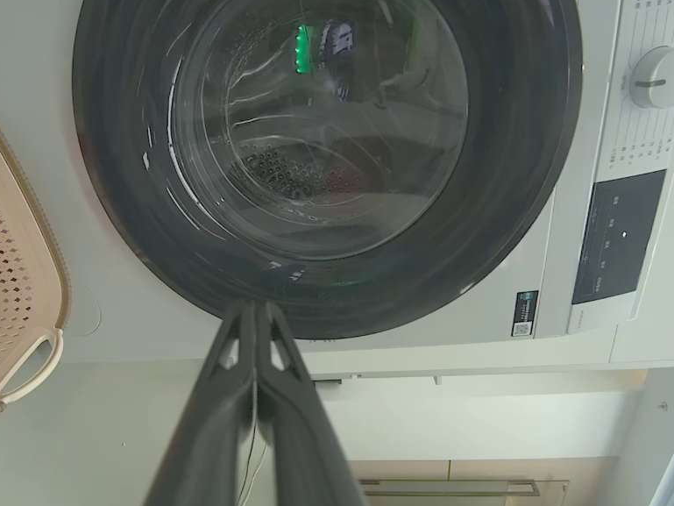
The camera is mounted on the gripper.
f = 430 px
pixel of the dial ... column 663, row 76
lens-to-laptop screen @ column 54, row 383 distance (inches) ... Laptop screen not visible
